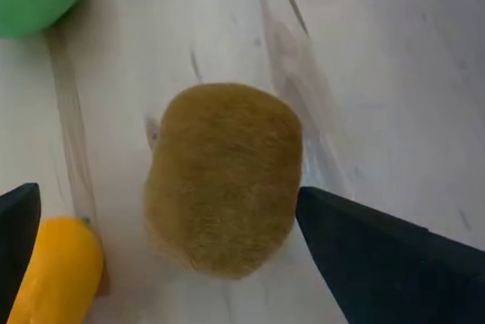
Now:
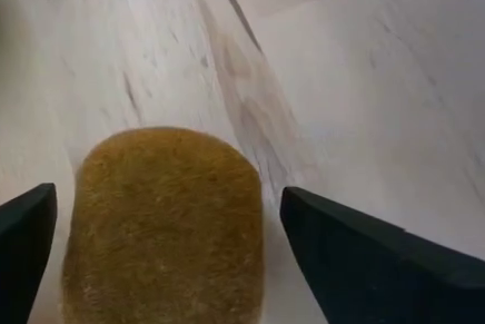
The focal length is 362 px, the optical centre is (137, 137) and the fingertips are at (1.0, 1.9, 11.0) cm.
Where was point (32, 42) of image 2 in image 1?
[118, 20]
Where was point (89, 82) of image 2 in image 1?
[162, 54]
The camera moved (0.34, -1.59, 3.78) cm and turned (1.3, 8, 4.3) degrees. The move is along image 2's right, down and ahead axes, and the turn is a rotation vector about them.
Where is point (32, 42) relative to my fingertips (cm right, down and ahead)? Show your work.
Match in image 1: (118, 20)
Lens distortion: small
With the camera's turn undone = (118, 20) rotated by (-1.3, -8, -4.3) degrees = (58, 31)
Disparity in x = 58 - 32 = 26 px
Pixels from centre = 58 - 137 = -79 px
Depth = (focal length · move right - pixels from centre · move ahead) / disparity = (362 · 0.34 - (-79) · 3.78) / 26 = (123.08 - (-298.62)) / 26 = 421.7 / 26 = 16.2 cm
Right of the camera = (x - centre x) · depth / focal length = (32 - 137) · 16.2 / 362 = -4.7 cm
Down from the camera = (y - centre y) · depth / focal length = (42 - 137) · 16.2 / 362 = -4.3 cm
Offset = (right, down, depth) - fingertips = (-4.7, -4.3, 16.2) - (1.0, 1.9, 11.0) = (-5.7, -6.2, 5.2) cm
Between the fingers? no
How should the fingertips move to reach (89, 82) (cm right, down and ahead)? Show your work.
Match in image 1: (162, 54)
Lens distortion: small
With the camera's turn undone = (162, 54) rotated by (-1.3, -8, -4.3) degrees = (105, 63)
Disparity in y = 63 - 82 = -19 px
Pixels from centre = 63 - 137 = -74 px
Depth = (focal length · move down - pixels from centre · move ahead) / disparity = (362 · (-1.59) - (-74) · 3.78) / (-19) = (-575.58 - (-279.72)) / (-19) = -295.86 / (-19) = 15.6 cm
Right of the camera = (x - centre x) · depth / focal length = (89 - 137) · 15.6 / 362 = -2.1 cm
Down from the camera = (y - centre y) · depth / focal length = (82 - 137) · 15.6 / 362 = -2.4 cm
Offset = (right, down, depth) - fingertips = (-2.1, -2.4, 15.6) - (1.0, 1.9, 11.0) = (-3.1, -4.3, 4.6) cm
Between the fingers? no
